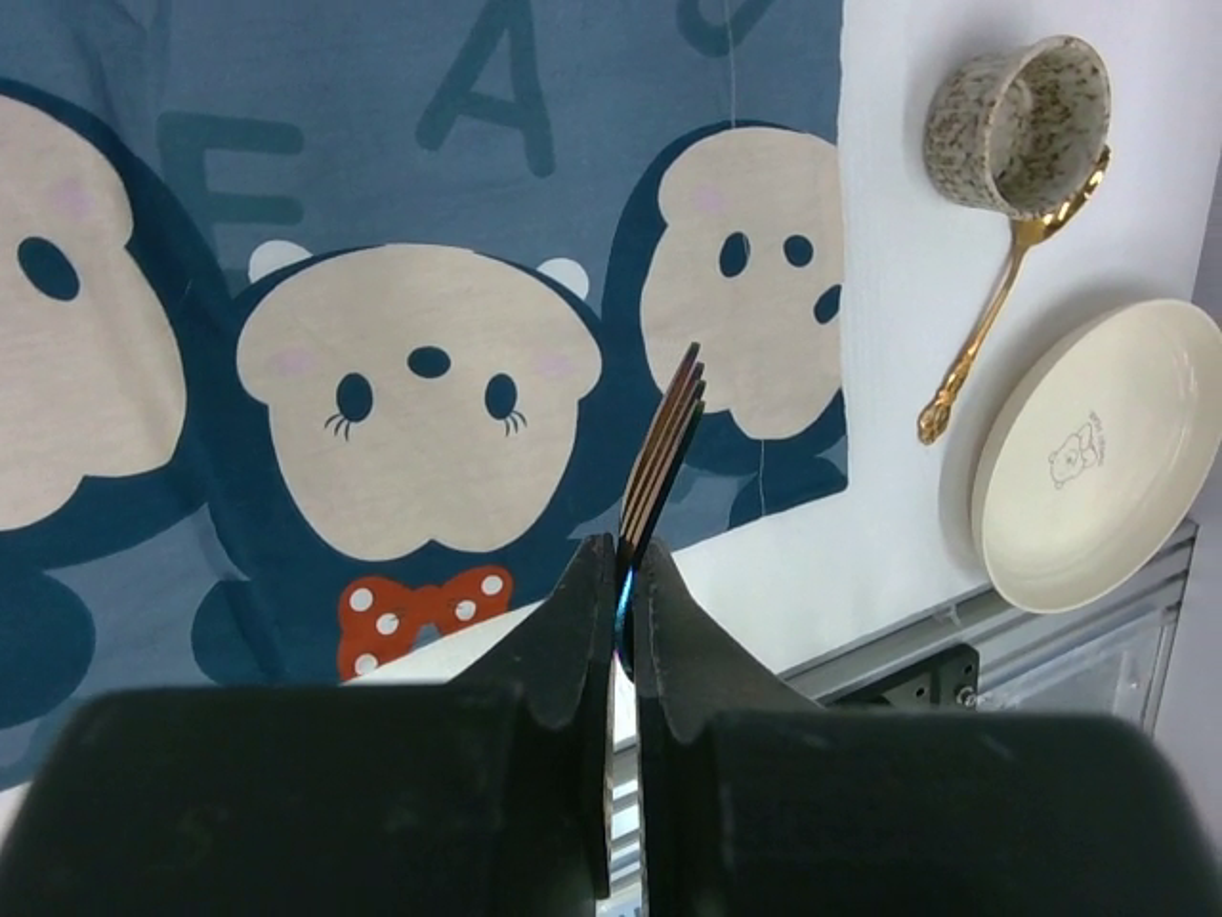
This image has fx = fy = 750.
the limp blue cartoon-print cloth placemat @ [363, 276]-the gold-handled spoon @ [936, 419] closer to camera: The limp blue cartoon-print cloth placemat
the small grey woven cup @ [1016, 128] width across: 8.0 centimeters
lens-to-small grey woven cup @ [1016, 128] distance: 35.1 centimeters
